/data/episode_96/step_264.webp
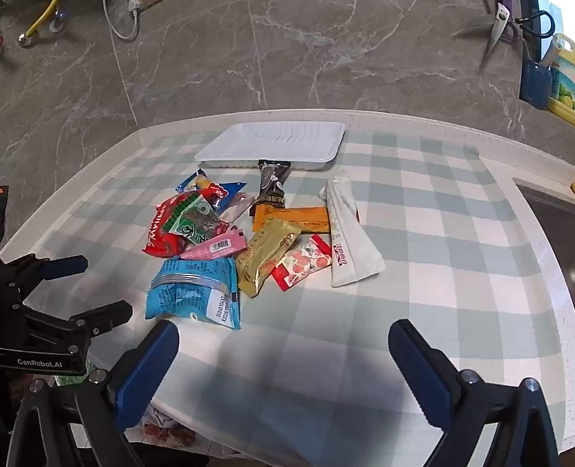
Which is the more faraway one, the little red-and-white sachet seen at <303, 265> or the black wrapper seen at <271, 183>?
That would be the black wrapper.

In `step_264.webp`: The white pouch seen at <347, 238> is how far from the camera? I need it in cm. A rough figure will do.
Its depth is about 27 cm.

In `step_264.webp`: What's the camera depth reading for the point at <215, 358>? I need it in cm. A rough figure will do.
About 20 cm.

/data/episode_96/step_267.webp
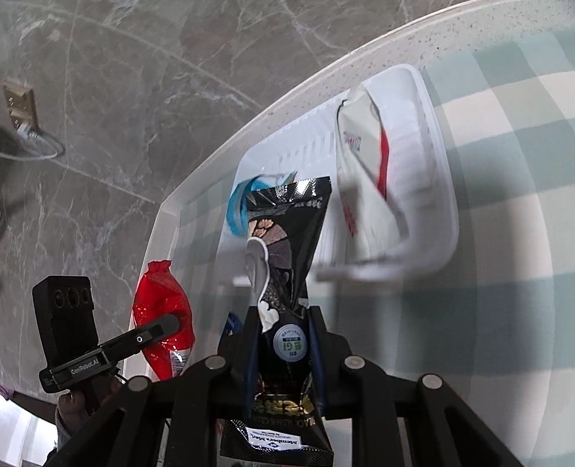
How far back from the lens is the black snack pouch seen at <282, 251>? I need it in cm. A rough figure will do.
About 11 cm.

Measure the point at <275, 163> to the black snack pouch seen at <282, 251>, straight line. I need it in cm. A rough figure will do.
Just about 25 cm.

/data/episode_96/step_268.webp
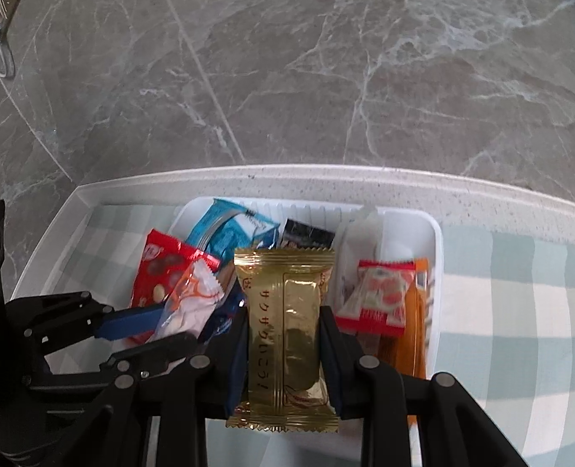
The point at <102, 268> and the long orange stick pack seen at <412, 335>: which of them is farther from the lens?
The point at <102, 268> lies farther out.

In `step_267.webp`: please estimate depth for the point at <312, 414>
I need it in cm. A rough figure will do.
About 9 cm.

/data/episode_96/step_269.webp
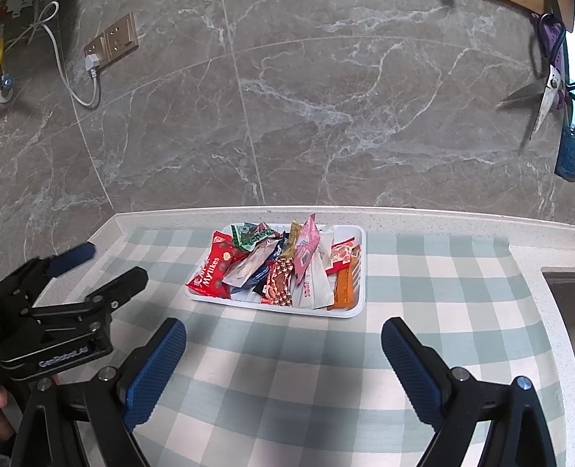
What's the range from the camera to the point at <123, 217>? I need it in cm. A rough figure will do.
That's 61 cm.

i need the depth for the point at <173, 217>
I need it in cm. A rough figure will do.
56 cm.

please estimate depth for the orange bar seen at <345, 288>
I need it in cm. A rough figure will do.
Close to 34 cm.

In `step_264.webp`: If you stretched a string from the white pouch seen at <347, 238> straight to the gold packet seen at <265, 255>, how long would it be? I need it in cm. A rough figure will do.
It's about 9 cm.

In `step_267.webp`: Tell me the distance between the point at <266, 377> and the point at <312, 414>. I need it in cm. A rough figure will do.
They're about 3 cm apart.

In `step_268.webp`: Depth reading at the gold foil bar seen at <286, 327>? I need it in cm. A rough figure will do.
About 10 cm.

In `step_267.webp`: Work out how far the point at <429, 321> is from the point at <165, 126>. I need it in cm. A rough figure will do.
They're about 41 cm apart.

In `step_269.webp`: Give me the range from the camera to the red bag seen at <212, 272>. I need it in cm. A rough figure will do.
It's roughly 37 cm from the lens.

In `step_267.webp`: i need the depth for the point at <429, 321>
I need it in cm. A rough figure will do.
About 14 cm from the camera.

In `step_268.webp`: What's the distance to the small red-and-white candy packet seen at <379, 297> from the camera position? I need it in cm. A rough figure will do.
Maybe 15 cm.

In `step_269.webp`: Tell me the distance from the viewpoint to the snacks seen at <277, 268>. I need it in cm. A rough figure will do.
It's roughly 37 cm from the lens.

